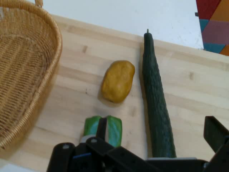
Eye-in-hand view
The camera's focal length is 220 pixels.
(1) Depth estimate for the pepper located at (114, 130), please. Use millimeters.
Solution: around 352 mm
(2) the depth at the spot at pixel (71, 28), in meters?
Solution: around 0.532 m
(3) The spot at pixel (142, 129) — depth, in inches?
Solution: around 16.3 in
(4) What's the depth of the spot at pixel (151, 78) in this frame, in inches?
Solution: around 17.0 in
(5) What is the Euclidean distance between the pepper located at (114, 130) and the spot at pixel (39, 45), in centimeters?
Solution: around 27.0 cm
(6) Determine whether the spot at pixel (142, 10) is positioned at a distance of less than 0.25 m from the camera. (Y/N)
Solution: N
